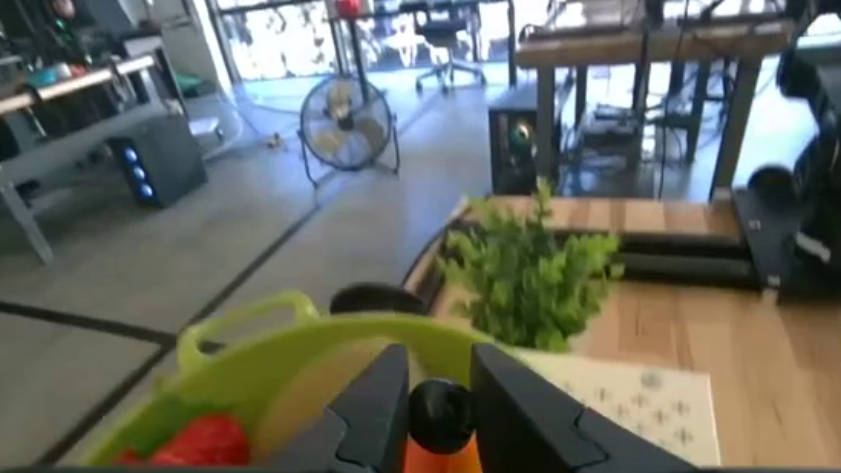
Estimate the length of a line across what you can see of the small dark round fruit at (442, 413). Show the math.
True size: about 1.5 cm
Edge pixels: (440, 454), (444, 380)
Size in pixels = sqrt((444 - 440)^2 + (454 - 380)^2) = 74 px
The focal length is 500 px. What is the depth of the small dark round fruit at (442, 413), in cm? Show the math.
Distance from the camera = focal length * true size / size in pixels = 500 * 1.5 / 74 = 10.1 cm
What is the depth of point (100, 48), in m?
3.086
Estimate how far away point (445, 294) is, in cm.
52.2
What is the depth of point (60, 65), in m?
2.843
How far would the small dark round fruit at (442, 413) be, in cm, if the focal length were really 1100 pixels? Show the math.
Distance from the camera = focal length * true size / size in pixels = 1100 * 1.5 / 74 = 22.3 cm
